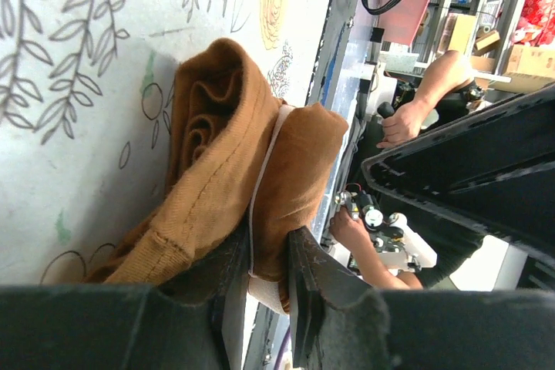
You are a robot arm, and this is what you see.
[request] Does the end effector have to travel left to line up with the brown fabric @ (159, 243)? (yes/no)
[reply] yes
